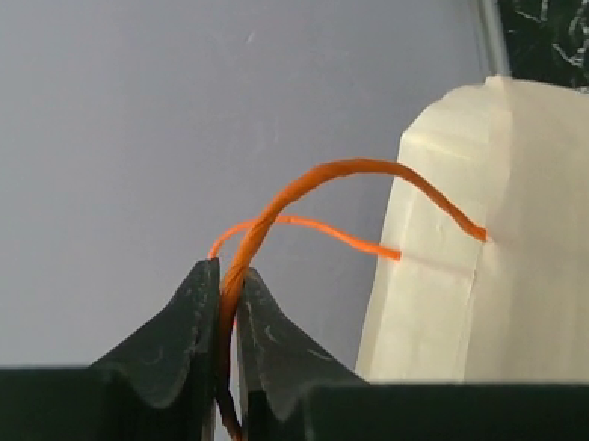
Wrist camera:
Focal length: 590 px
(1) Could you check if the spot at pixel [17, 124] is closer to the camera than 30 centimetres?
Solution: Nope
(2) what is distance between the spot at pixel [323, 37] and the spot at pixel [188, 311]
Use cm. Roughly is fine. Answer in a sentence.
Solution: A straight line from the spot at pixel [323, 37] to the spot at pixel [188, 311] would be 53 centimetres long.
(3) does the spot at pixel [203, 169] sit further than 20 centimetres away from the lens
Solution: Yep
